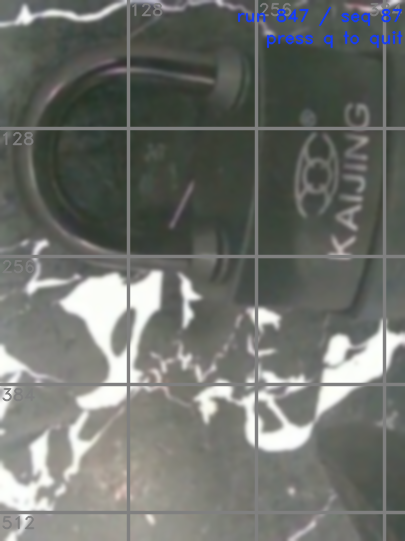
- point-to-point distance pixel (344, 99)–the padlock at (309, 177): 1.8 cm
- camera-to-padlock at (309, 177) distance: 14.4 cm
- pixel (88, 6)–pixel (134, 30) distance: 1.0 cm
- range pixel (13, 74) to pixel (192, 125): 3.9 cm
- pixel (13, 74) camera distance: 13.8 cm
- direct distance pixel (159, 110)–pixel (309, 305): 5.0 cm
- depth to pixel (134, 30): 14.9 cm
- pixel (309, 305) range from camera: 15.5 cm
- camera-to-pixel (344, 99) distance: 14.7 cm
